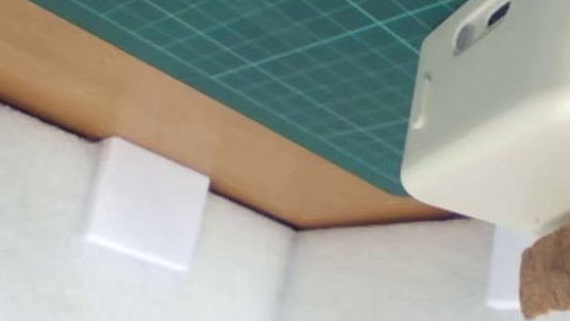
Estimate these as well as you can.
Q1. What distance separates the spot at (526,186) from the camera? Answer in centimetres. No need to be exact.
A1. 26 centimeters.

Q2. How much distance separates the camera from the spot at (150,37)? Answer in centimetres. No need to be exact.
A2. 35 centimeters.

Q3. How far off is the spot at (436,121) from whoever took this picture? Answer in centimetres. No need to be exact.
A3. 27 centimeters.

